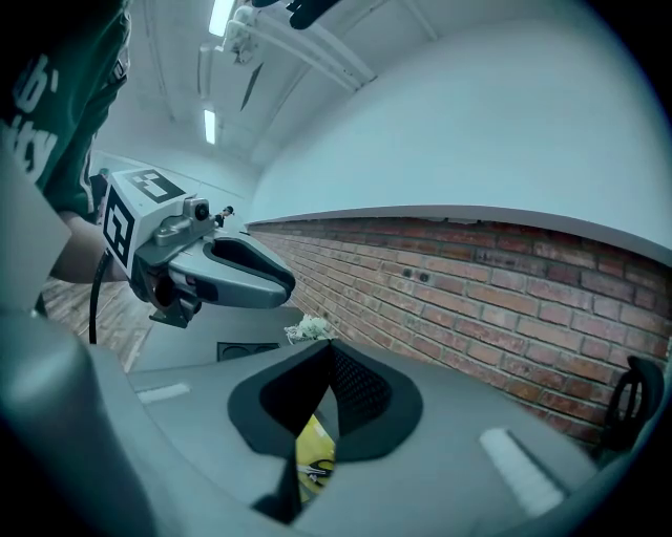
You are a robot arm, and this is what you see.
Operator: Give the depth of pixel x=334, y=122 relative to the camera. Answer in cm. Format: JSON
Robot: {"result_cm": 118.9}
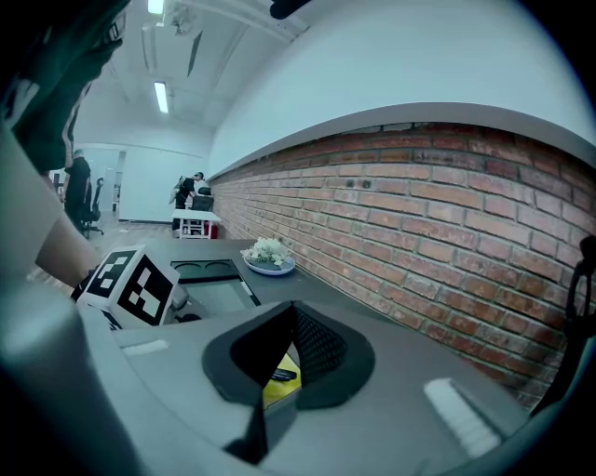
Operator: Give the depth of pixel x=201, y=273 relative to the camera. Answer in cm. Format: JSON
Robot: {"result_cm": 35.2}
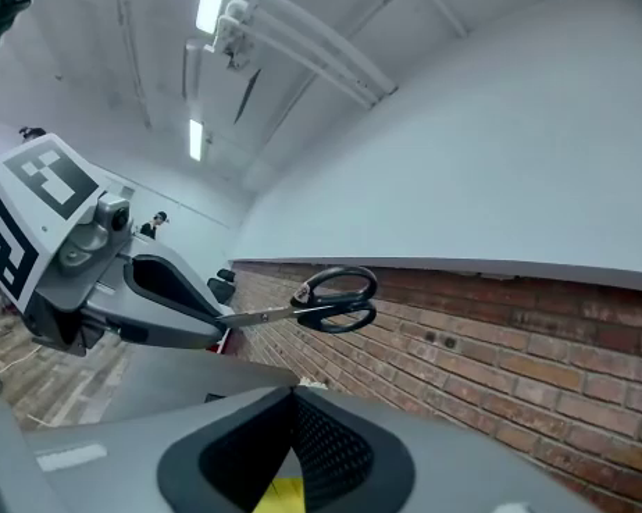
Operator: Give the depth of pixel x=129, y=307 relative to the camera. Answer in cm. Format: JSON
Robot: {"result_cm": 10.1}
